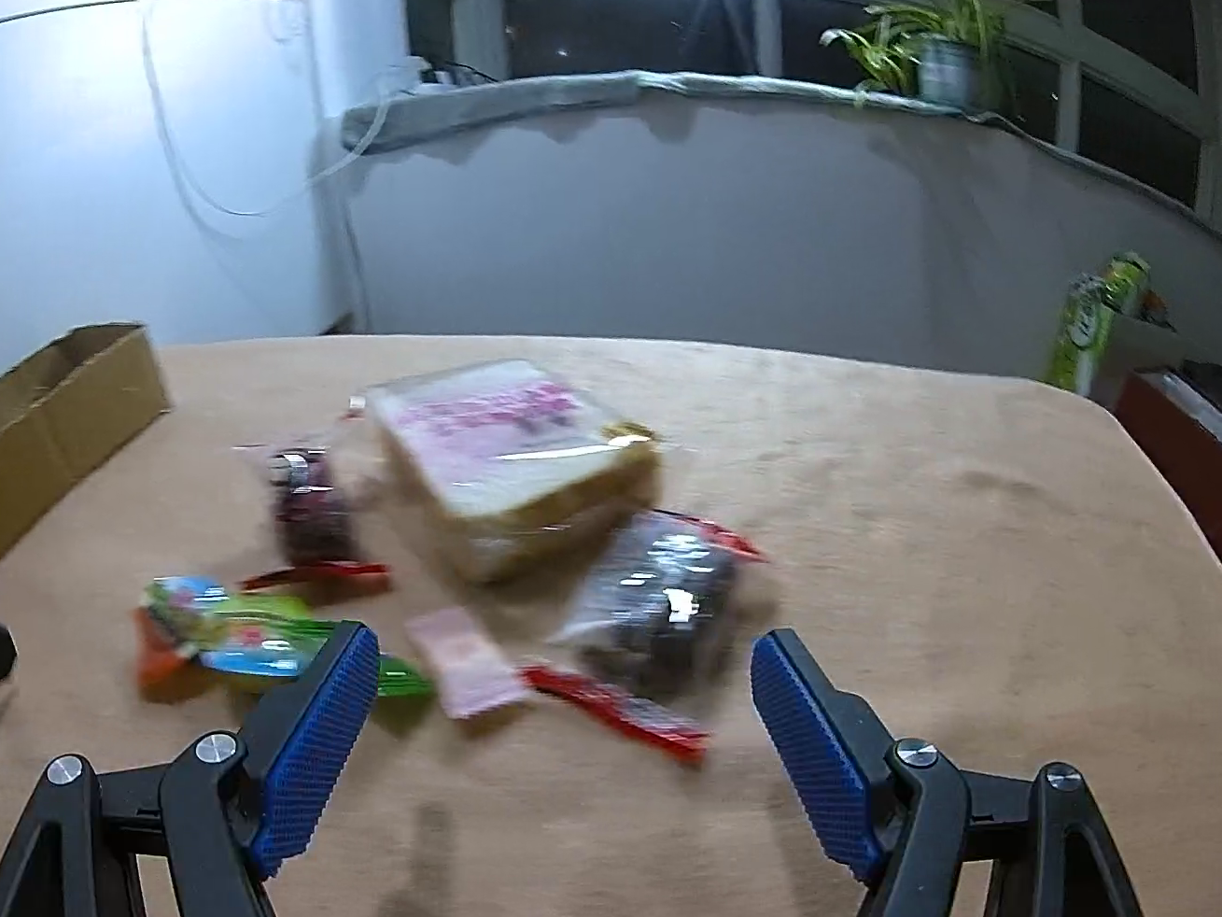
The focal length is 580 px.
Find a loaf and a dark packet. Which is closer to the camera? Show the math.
Loaf: at (520, 461), depth ≈ 20.2 cm
Dark packet: at (650, 611), depth ≈ 15.4 cm
Depths: 15.4 < 20.2
Closer to the camera: dark packet
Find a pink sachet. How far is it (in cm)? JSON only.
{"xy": [464, 661], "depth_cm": 16.1}
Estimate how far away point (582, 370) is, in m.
0.320
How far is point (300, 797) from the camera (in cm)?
7.0
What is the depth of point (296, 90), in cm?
60.2
